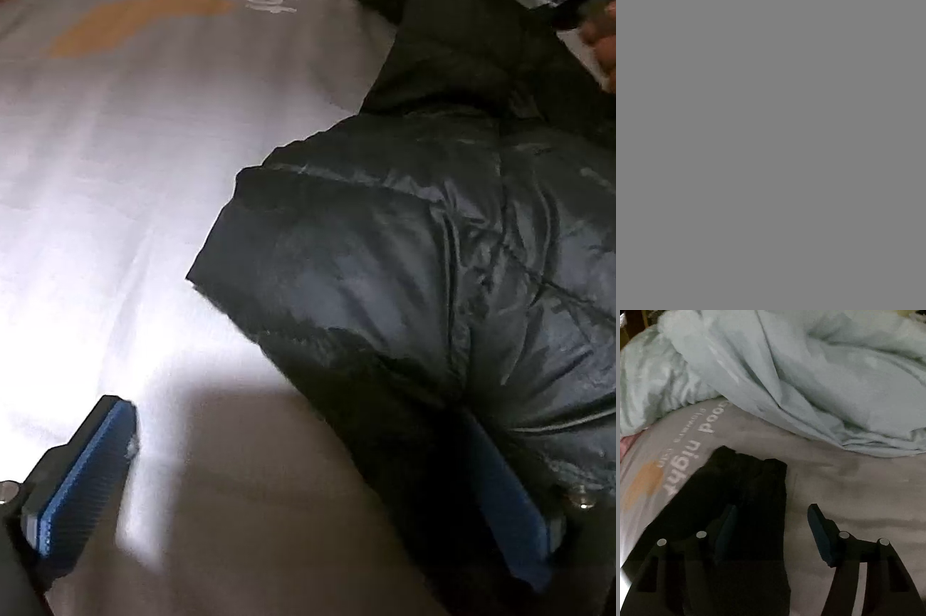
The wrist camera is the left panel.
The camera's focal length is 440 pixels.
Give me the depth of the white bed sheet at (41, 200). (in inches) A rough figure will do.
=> 6 in
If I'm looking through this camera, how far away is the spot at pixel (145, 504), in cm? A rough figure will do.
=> 9 cm
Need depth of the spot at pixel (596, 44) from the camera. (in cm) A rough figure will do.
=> 16 cm
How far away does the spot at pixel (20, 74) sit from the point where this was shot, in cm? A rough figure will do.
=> 19 cm
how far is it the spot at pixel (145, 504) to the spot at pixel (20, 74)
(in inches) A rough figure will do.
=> 10 in
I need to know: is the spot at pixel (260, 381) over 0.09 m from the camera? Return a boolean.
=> true
